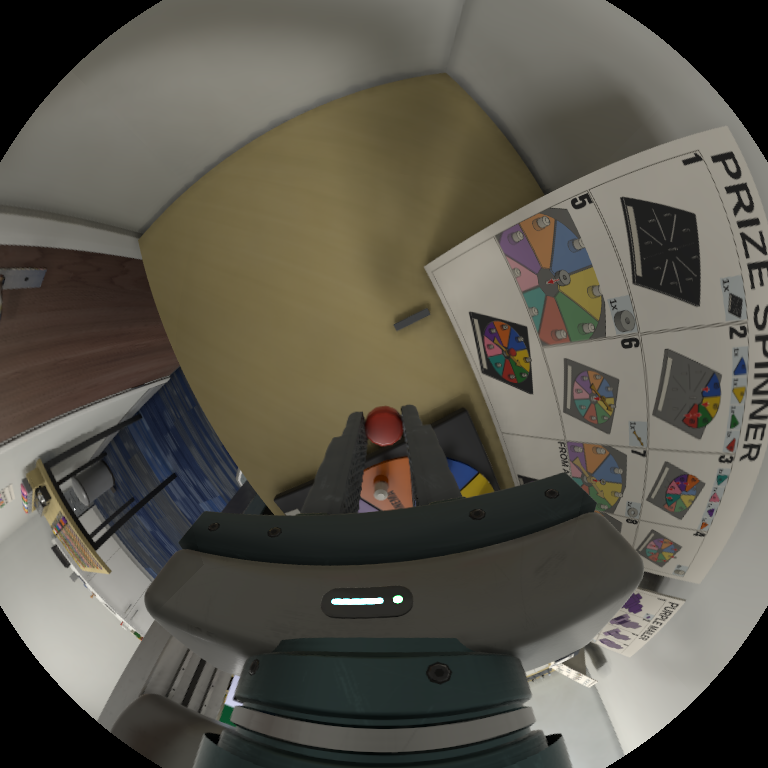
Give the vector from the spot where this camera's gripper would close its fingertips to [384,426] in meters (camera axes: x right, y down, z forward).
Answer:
(0.000, 0.001, -0.013)

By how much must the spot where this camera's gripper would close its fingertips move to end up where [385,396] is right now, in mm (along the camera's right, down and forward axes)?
(2, -16, 92)

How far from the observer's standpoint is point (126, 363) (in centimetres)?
61.0

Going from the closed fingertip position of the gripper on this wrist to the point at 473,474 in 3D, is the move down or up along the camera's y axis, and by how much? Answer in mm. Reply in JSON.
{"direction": "down", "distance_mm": 79}

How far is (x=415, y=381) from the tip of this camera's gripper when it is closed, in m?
0.100

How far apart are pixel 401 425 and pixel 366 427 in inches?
1.01

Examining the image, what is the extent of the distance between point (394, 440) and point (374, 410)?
2.7 cm

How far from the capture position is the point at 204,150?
7.85 inches

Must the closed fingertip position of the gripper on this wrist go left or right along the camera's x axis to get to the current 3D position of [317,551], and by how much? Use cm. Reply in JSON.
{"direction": "left", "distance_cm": 1.7}

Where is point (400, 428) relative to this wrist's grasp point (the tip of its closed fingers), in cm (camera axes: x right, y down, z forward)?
(1.2, 0.2, -1.3)

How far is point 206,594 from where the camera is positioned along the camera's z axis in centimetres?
4.0

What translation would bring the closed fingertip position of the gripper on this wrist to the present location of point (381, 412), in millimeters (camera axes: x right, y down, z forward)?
(-2, -10, -16)

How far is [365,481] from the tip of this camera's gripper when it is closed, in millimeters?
126

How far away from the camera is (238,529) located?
0.219 feet

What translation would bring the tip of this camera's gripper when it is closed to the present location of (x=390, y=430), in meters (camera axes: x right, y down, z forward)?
(0.005, 0.004, -0.013)

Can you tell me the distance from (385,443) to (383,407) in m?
0.027

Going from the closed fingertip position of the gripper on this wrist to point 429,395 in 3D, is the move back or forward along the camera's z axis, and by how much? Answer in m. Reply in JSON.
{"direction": "forward", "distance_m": 0.092}

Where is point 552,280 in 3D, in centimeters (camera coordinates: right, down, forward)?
(12.4, -7.6, 16.0)

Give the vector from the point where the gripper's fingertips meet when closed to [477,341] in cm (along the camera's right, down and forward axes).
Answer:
(9.5, -7.3, 5.2)

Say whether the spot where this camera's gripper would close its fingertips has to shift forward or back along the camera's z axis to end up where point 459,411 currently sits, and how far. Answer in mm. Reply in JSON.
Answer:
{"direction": "forward", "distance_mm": 83}
